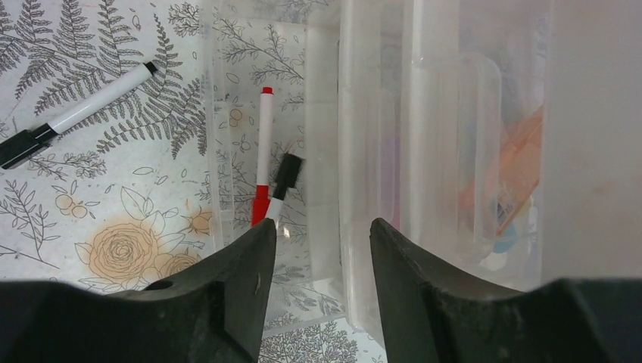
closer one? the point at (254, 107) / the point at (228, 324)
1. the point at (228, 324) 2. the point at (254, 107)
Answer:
1. the point at (228, 324)
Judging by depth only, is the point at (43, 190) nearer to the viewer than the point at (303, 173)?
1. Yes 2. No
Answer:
1. Yes
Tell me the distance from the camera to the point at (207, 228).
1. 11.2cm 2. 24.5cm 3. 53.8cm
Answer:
2. 24.5cm
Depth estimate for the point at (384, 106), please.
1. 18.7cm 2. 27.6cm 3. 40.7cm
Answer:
1. 18.7cm
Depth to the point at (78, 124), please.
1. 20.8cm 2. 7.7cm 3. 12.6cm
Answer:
1. 20.8cm
